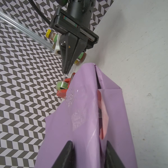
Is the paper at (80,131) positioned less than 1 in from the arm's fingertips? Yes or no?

yes

